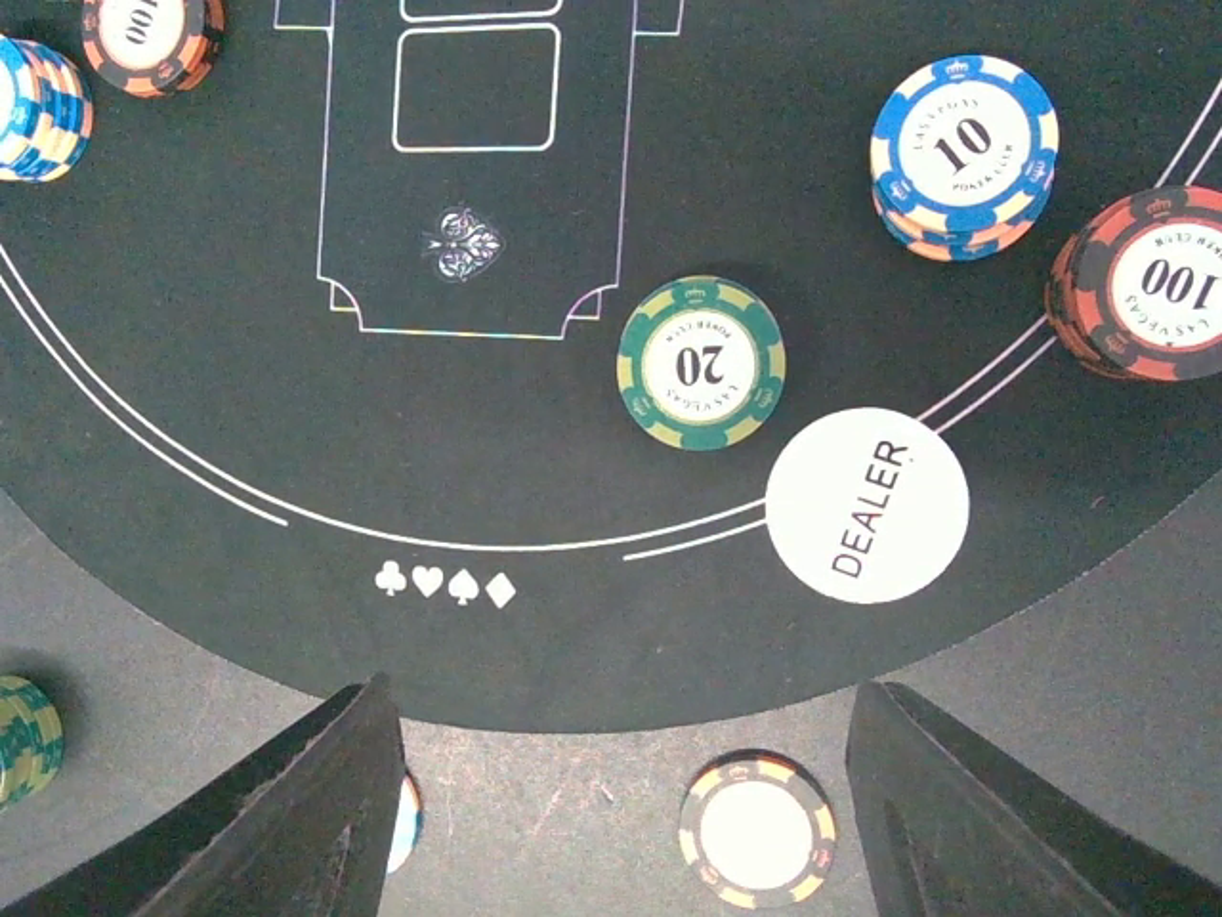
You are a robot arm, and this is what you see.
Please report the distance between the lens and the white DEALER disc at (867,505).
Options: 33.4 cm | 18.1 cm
18.1 cm

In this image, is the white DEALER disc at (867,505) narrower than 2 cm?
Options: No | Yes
No

